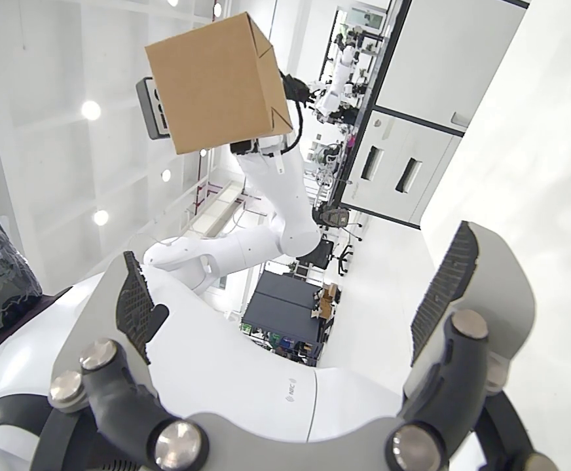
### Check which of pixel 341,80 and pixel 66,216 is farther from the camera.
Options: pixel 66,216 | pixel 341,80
pixel 66,216

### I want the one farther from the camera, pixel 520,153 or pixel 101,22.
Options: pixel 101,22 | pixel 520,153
pixel 101,22

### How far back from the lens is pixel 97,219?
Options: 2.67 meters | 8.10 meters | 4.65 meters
4.65 meters

